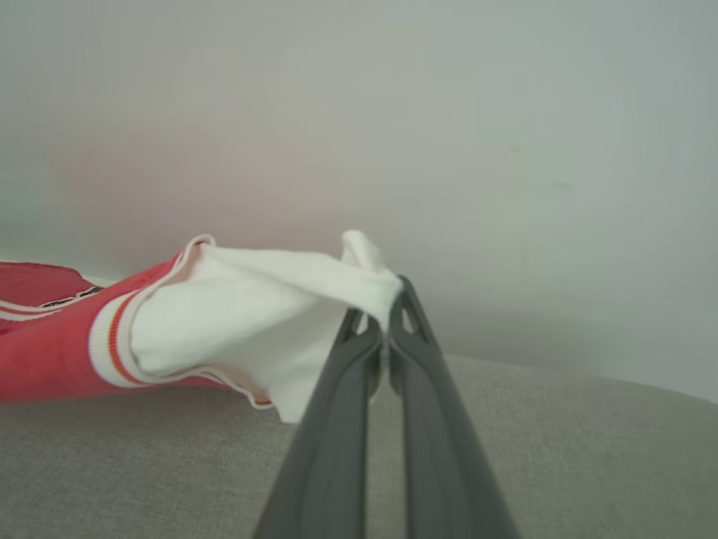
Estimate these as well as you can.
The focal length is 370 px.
Query: Along the viewing direction, how far away is the spot at (470, 374)? Roughly is fine.
Result: 0.28 metres
Query: Find the distance between the spot at (555, 25) and the camera. Roughly is fine.
Result: 0.23 metres
Query: distance the spot at (470, 374) and the spot at (31, 232)
Roughly is fine.
Result: 0.53 metres
